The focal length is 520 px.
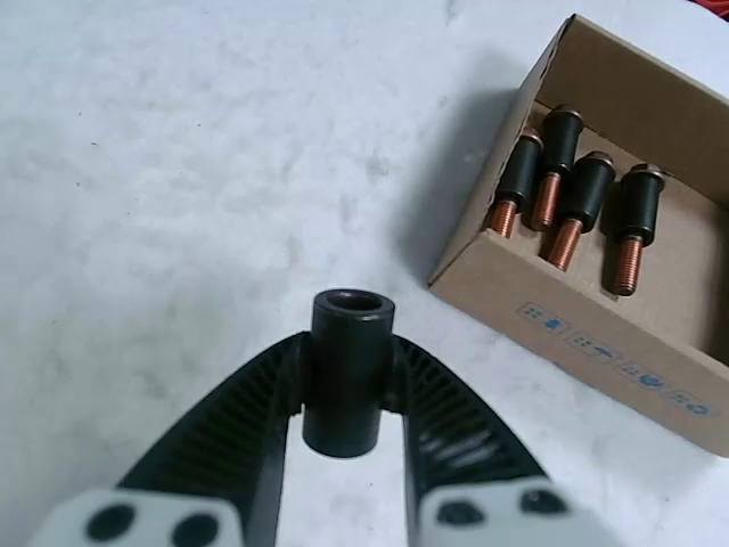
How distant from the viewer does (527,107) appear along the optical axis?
0.227 meters

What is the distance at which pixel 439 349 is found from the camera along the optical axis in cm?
21.7

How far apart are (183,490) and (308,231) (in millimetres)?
157

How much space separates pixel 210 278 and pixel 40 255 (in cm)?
6.5

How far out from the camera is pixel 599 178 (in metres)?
0.243

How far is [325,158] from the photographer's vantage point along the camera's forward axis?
24.8 cm

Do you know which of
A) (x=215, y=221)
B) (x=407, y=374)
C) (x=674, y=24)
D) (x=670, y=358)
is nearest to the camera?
(x=407, y=374)

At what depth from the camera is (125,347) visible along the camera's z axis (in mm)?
193

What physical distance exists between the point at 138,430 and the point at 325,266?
95 mm

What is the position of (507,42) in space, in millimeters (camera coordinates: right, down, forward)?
(89, -134, 312)

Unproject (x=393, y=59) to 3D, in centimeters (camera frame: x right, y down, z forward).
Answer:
(1.9, -11.3, 28.5)

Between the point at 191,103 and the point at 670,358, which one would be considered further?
the point at 191,103

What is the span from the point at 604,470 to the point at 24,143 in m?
0.278

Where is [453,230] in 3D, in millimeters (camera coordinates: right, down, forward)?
(45, -16, 244)

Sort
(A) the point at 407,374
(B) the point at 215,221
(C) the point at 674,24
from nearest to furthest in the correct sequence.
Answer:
1. (A) the point at 407,374
2. (B) the point at 215,221
3. (C) the point at 674,24

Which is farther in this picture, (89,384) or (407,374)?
(89,384)

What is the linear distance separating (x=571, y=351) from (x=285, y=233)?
0.129 metres

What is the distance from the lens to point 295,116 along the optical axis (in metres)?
0.257

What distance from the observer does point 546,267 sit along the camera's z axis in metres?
0.177

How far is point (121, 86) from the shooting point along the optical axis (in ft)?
0.805

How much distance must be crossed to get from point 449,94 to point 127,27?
6.69 inches

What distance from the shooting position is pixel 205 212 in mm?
224
